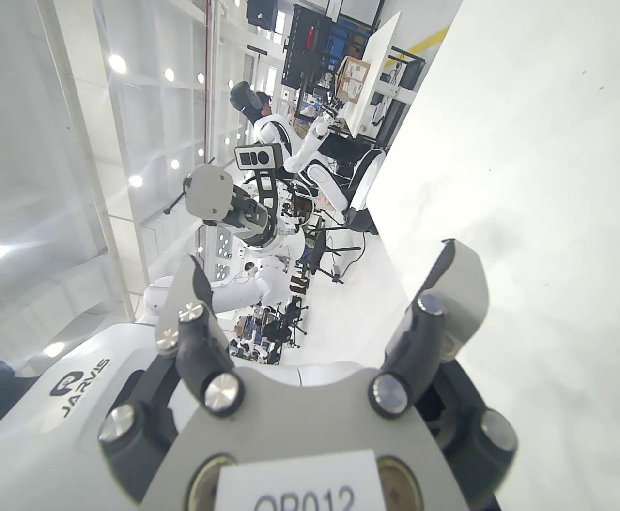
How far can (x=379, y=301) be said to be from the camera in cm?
170.4

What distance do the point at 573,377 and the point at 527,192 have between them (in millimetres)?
150

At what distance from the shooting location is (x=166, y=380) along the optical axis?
0.073 m

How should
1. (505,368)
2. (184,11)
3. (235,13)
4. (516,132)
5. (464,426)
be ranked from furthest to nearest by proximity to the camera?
1. (235,13)
2. (184,11)
3. (516,132)
4. (505,368)
5. (464,426)

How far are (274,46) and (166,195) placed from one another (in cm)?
368.0

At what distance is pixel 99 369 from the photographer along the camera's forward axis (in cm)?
31.2

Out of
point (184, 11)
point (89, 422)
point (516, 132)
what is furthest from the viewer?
point (184, 11)

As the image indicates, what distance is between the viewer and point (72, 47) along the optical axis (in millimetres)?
2327

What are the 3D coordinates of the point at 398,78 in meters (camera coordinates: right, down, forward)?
(0.711, -1.545, 2.054)

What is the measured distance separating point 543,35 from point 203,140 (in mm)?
5758

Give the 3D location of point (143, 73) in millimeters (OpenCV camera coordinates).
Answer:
(-2692, -2497, 3221)

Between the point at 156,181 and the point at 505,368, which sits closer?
the point at 505,368

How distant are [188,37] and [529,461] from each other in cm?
571.9

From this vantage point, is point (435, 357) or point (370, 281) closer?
point (435, 357)

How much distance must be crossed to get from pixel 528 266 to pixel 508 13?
317mm

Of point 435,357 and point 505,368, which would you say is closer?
point 435,357

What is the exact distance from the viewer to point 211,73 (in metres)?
4.245

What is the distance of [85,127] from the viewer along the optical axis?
2756mm

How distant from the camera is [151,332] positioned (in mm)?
390

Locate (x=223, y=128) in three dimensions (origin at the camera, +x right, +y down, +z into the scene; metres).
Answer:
(-2.353, -2.607, 5.046)

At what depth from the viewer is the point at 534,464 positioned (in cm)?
14.9

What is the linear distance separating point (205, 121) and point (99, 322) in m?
4.330

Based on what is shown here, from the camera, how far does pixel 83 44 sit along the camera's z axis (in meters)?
2.338
